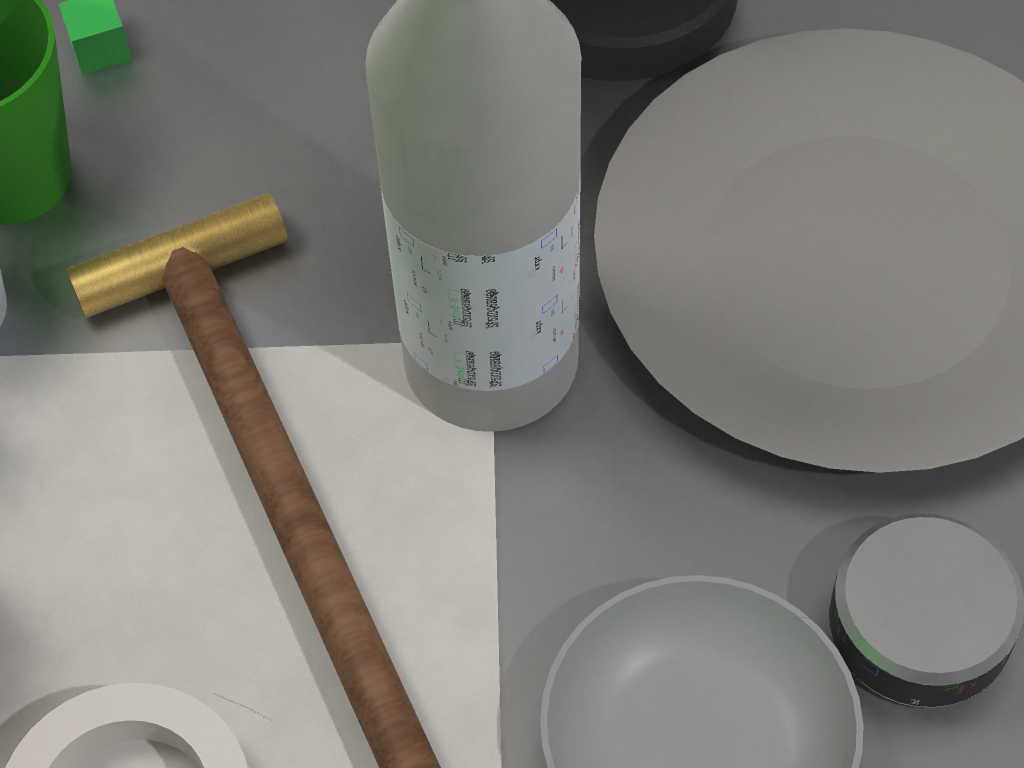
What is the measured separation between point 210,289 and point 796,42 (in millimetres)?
340

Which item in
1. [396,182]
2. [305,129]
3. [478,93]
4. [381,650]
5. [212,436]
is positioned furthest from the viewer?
[305,129]

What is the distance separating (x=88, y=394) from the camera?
3.453 feet

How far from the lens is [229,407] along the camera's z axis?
40.20 inches

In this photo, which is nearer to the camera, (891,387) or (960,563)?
(960,563)

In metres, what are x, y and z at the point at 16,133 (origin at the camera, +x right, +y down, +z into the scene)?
(-0.243, -0.123, 1.036)

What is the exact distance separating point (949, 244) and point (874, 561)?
0.205 m

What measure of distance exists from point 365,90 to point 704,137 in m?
0.187

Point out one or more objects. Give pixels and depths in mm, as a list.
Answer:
- plate [829, 248]: 1083 mm
- can [926, 610]: 946 mm

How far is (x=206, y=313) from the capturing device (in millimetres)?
1045

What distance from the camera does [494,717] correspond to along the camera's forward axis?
96.1 centimetres

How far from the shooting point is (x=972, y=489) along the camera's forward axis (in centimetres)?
101.6

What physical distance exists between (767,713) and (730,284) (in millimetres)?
232

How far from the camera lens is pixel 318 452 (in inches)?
40.66

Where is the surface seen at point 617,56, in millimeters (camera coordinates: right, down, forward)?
(56, -175, 1124)

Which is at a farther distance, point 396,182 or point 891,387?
point 891,387

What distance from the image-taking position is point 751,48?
112.6 cm

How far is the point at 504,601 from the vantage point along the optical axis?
99.2 cm
